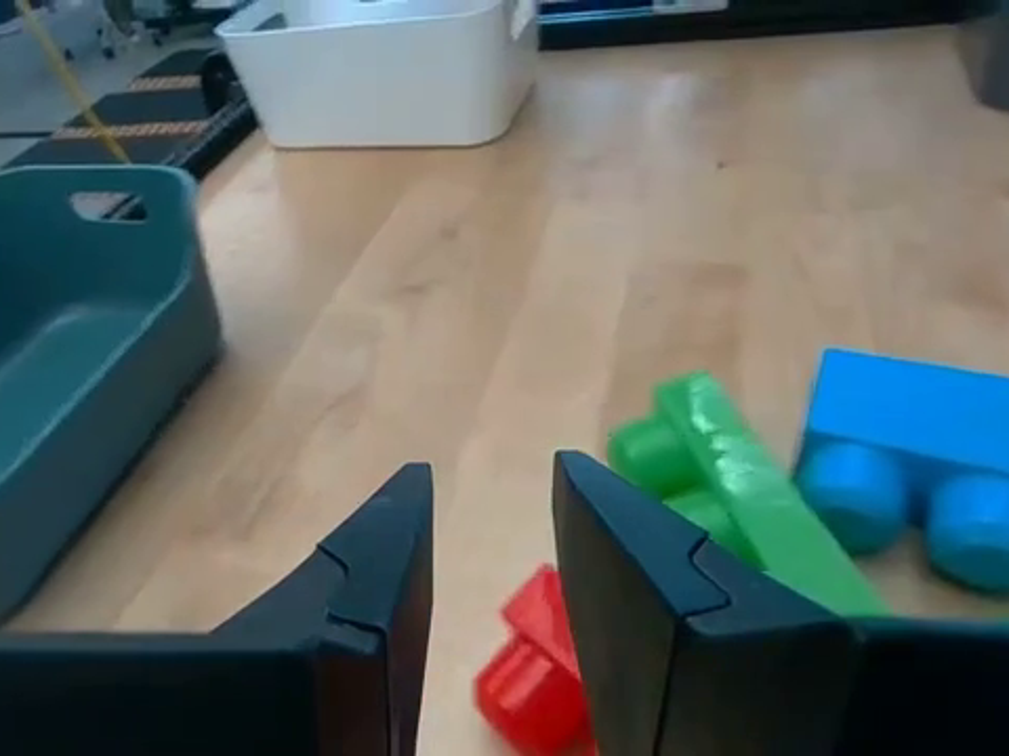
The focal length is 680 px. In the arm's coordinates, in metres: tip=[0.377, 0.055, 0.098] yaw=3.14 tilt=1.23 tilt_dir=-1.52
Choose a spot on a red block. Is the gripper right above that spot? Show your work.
Red block: pixel (528, 683)
Spot straight below the gripper: (514, 720)
Offset right in the image ~ 0.004 m
Offset up in the image ~ 0.008 m
Image right, in the arm's axes = (cos(yaw), sin(yaw)) = (cos(3.14), sin(3.14)) = (-1.000, 0.002)
Image up, in the arm's axes = (-sin(yaw), cos(yaw)) = (-0.002, -1.000)
Move = offset right * image right + offset up * image up = 0.004 * (-1.000, 0.002) + 0.008 * (-0.002, -1.000) = (-0.004, -0.008) m
New position = tip + move = (0.377, 0.055) + (-0.004, -0.008) = (0.373, 0.047) m
Distance to move = sqrt((-0.004)**2 + (-0.008)**2) = 0.009 m
Lined up (within 0.02 m)? 0.009 < 0.02, so yes
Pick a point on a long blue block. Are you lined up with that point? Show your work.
Long blue block: pixel (940, 450)
Spot straight below the gripper: (514, 720)
Offset right in the image ~ 0.122 m
Offset up in the image ~ 0.057 m
Image right, in the arm's axes = (cos(yaw), sin(yaw)) = (cos(3.14), sin(3.14)) = (-1.000, 0.002)
Image up, in the arm's axes = (-sin(yaw), cos(yaw)) = (-0.002, -1.000)
Move = offset right * image right + offset up * image up = 0.122 * (-1.000, 0.002) + 0.057 * (-0.002, -1.000) = (-0.122, -0.057) m
New position = tip + move = (0.377, 0.055) + (-0.122, -0.057) = (0.255, -0.002) m
Distance to move = sqrt((-0.122)**2 + (-0.057)**2) = 0.135 m
Lined up (within 0.02 m)? 0.135 >= 0.02, so no
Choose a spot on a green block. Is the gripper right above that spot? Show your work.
Green block: pixel (688, 452)
Spot straight below the gripper: (514, 720)
Offset right in the image ~ 0.059 m
Offset up in the image ~ 0.068 m
Image right, in the arm's axes = (cos(yaw), sin(yaw)) = (cos(3.14), sin(3.14)) = (-1.000, 0.002)
Image up, in the arm's axes = (-sin(yaw), cos(yaw)) = (-0.002, -1.000)
Move = offset right * image right + offset up * image up = 0.059 * (-1.000, 0.002) + 0.068 * (-0.002, -1.000) = (-0.059, -0.068) m
New position = tip + move = (0.377, 0.055) + (-0.059, -0.068) = (0.318, -0.013) m
Distance to move = sqrt((-0.059)**2 + (-0.068)**2) = 0.090 m
Lined up (within 0.02 m)? 0.090 >= 0.02, so no
